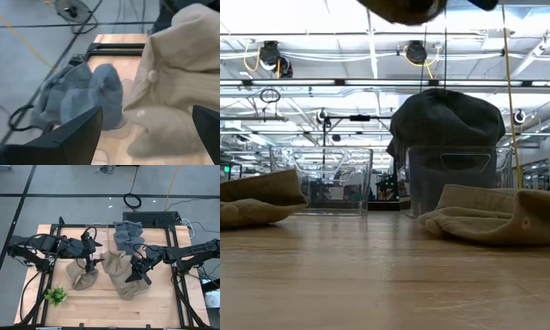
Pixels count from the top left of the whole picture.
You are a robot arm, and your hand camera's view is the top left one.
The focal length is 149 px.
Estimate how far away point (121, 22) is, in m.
2.590
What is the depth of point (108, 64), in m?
0.421
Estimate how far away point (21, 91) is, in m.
1.888
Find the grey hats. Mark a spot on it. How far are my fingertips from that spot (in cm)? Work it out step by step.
Where the fingertips would meet: at (146, 109), depth: about 11.0 cm
Grey hats: at (83, 93), depth: about 37.6 cm
Forward = object depth - fingertip depth = 37.6 - 11.0 = 26.6 cm
Right of the fingertips: about -13.3 cm
Down from the fingertips: about 0.5 cm
Total distance = sqrt(forward^2 + right^2 + down^2) = sqrt(26.6^2 + (-13.3)^2 + 0.5^2) = 29.7 cm
